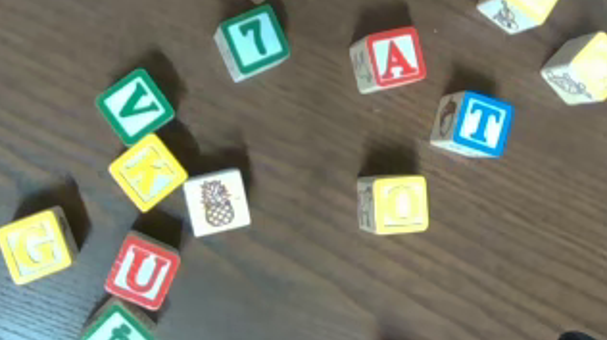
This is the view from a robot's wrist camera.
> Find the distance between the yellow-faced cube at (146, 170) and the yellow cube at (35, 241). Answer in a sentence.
A string stretched from the yellow-faced cube at (146, 170) to the yellow cube at (35, 241) would measure 6.6 cm.
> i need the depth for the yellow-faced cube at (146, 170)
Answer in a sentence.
Relative to the camera, the yellow-faced cube at (146, 170) sits at a depth of 32.0 cm.
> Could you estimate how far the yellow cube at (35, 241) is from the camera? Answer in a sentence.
By my estimate, the yellow cube at (35, 241) is 31.2 cm from the camera.
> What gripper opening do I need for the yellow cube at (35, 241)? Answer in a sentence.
To fit around the yellow cube at (35, 241), the fingers should spread 3.5 cm.
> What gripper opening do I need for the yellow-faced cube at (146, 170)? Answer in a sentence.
The physical width of the yellow-faced cube at (146, 170) comes out to 3.0 cm.
